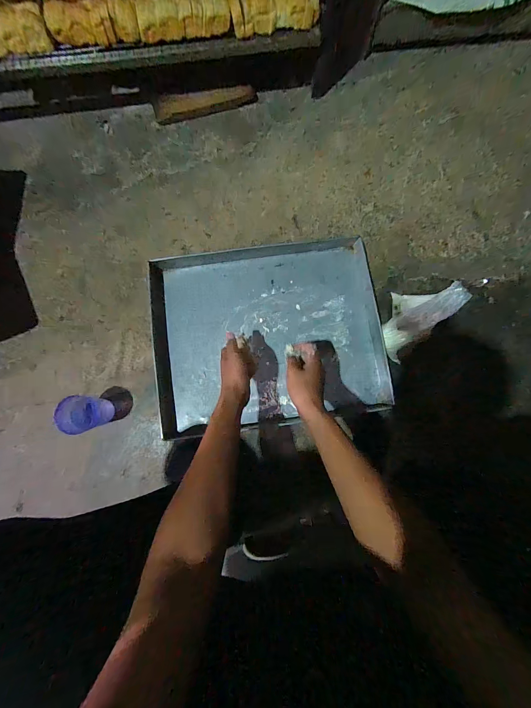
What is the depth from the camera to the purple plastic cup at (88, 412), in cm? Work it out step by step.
Opposite edges: (54, 423), (111, 402)
Physical span across the line of sight ≈ 13.0 cm
Span in pixels = √((111 − 54)² + (423 − 402)²) = 61 px
Focal length ≈ 300 px
Distance from the camera = focal length × physical span ÷ span in pixels = 300 × 13.0 ÷ 61 = 63.9 cm
